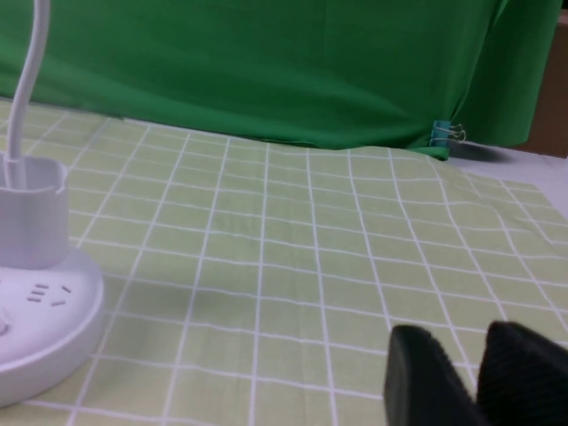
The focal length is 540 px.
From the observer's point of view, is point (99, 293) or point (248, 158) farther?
point (248, 158)

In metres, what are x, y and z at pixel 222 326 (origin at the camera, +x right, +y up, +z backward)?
(-0.040, -0.075, -0.352)

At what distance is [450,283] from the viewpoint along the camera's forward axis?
434 millimetres

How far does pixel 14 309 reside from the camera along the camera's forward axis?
28.9 centimetres

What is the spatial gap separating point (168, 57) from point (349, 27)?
20.3 cm

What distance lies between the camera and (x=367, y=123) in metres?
0.636

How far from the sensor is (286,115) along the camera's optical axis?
0.635 m

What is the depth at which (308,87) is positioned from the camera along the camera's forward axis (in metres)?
0.616

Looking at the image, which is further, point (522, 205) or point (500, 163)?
point (500, 163)

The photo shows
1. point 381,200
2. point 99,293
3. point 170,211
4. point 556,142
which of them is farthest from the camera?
point 556,142

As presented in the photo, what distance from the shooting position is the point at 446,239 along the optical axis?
494 millimetres

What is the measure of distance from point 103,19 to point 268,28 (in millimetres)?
182

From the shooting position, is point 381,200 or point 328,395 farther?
point 381,200

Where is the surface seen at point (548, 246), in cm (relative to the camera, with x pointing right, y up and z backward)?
(24.4, -3.1, -50.8)

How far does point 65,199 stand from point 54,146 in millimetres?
251

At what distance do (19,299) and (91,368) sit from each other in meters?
0.056

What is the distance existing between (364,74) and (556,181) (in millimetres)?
262

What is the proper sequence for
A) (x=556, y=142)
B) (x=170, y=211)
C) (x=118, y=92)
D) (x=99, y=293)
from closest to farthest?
(x=99, y=293) → (x=170, y=211) → (x=118, y=92) → (x=556, y=142)

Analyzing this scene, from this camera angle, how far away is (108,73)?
621 millimetres

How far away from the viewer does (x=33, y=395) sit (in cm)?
27.7

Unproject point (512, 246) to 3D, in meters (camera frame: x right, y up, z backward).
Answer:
(0.207, -0.031, -0.498)

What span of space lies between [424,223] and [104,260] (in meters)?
0.292

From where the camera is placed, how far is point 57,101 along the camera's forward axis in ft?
2.081
